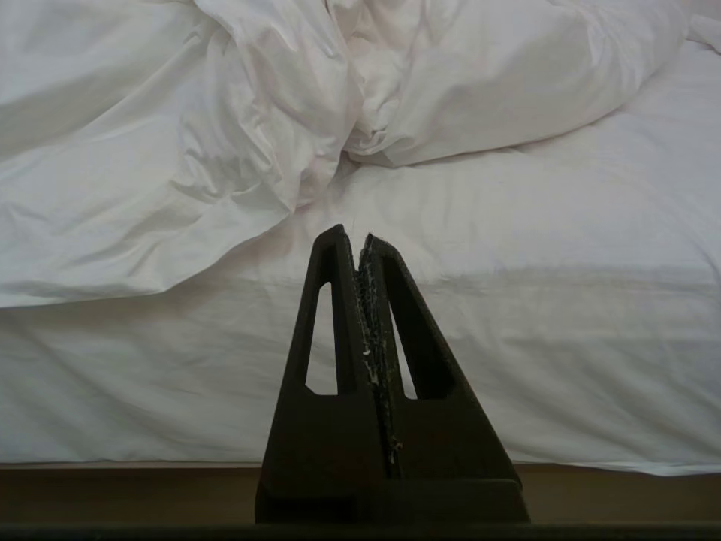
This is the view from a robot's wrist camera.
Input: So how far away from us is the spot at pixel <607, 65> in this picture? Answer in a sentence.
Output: The spot at pixel <607, 65> is at a depth of 497 millimeters.
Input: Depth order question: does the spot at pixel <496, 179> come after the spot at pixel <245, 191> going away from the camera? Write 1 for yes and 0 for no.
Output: 1
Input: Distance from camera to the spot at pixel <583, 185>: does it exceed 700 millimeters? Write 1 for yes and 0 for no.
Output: 0
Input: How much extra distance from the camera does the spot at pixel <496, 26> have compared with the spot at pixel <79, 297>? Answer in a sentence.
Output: The spot at pixel <496, 26> is farther from the camera than the spot at pixel <79, 297> by 75 millimeters.
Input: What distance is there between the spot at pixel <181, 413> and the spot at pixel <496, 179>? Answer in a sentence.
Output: The 3D distance between the spot at pixel <181, 413> and the spot at pixel <496, 179> comes to 354 millimeters.
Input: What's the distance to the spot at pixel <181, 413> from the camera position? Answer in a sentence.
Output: The estimated depth of the spot at pixel <181, 413> from the camera is 430 millimeters.
